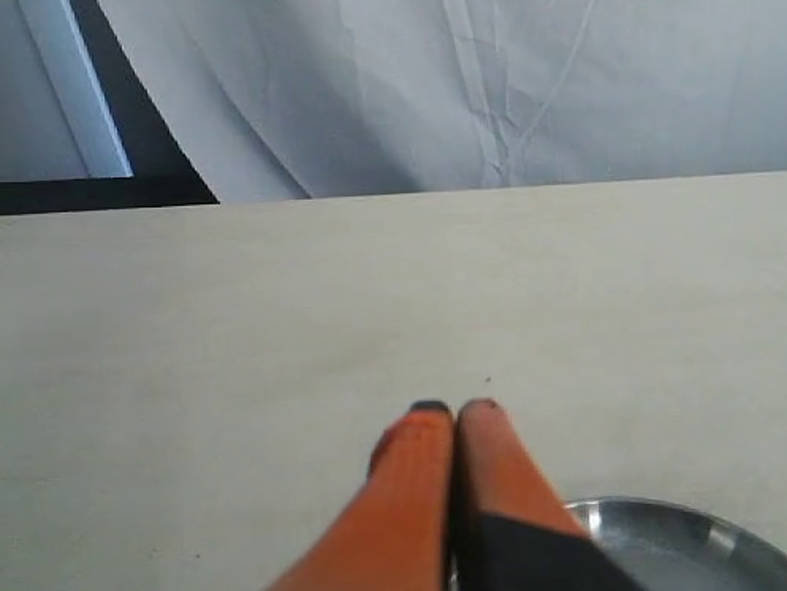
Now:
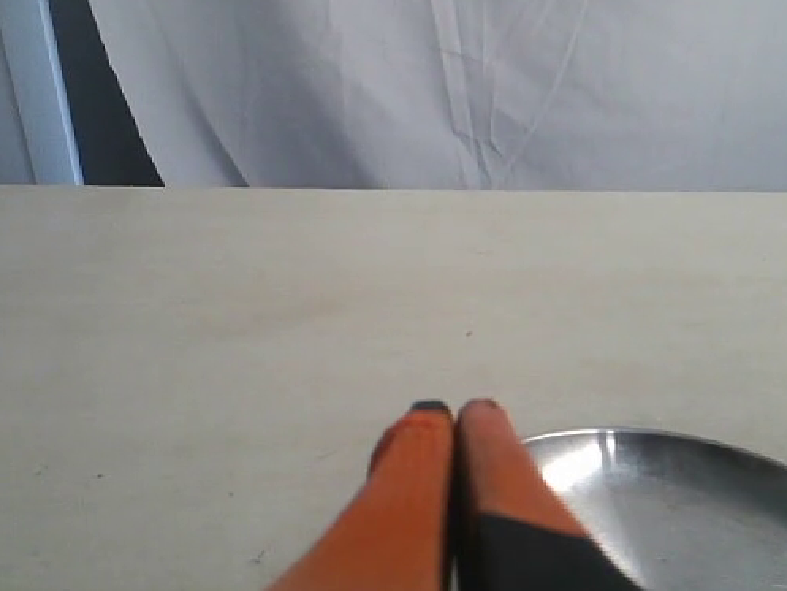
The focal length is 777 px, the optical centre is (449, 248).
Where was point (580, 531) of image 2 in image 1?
on the gripper
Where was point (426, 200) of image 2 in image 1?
[446, 205]
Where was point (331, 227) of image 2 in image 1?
[360, 250]
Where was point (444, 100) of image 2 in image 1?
[459, 81]
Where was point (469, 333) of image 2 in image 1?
[487, 379]
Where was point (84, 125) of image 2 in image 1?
[116, 98]
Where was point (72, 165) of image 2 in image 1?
[109, 133]
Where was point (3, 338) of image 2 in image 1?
[93, 410]
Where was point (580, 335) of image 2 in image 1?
[586, 375]
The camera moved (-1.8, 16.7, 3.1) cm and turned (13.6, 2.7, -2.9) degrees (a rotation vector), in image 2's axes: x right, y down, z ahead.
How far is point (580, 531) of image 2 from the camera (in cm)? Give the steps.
In image 1: it moves with the camera, so can't triangulate
Estimated depth ≈ 8.1 cm
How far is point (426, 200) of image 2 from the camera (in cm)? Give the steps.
In image 1: (446, 205)
Lens distortion: small
With the camera's turn undone = (446, 205) rotated by (-13.6, -2.7, 2.9) degrees = (406, 390)
Shift in y = 390 − 200 = 190 px
Pixels from centre = 390 − 248 = 142 px
Depth = (focal length × move down − pixels from centre × move ahead) / shift = (777 × 16.7 − 142 × 3.1) / 190 = (12975.9 − 440.2) / 190 = 12535.7 / 190 = 66.0 cm
